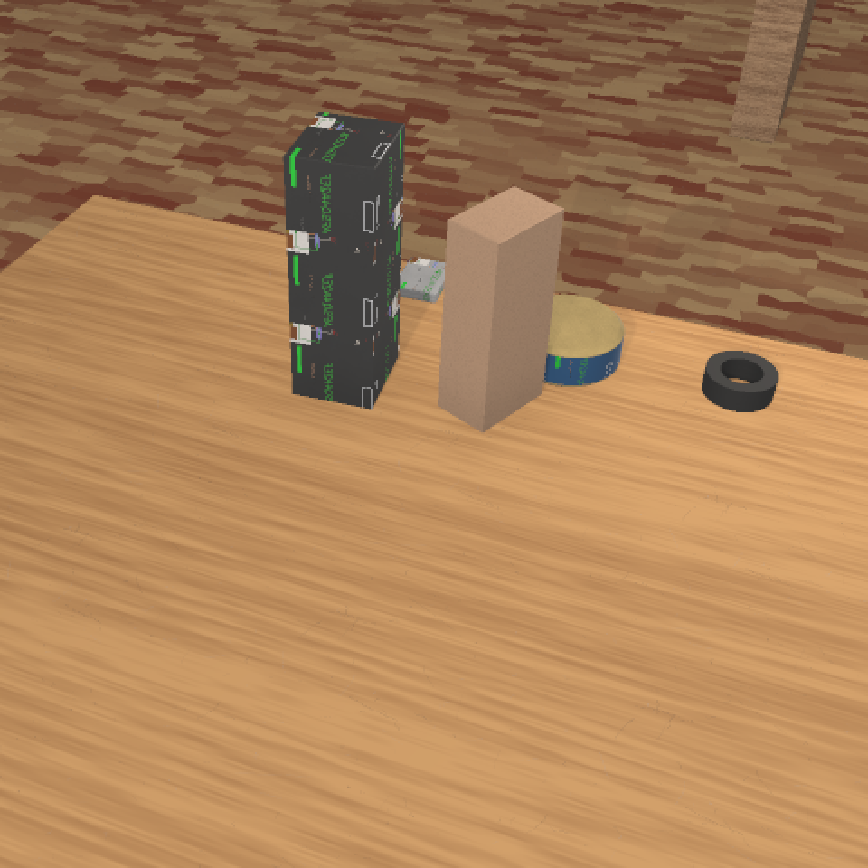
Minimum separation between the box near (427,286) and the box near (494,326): 103 mm
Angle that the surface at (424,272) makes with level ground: 0 deg
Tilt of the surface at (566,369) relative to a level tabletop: 90 deg
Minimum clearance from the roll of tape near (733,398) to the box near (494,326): 123 mm
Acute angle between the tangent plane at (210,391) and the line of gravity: 90 deg
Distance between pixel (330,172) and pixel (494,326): 153 mm
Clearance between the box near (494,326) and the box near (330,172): 46 mm
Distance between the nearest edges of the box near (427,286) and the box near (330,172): 84 mm
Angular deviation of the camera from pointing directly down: 51 deg
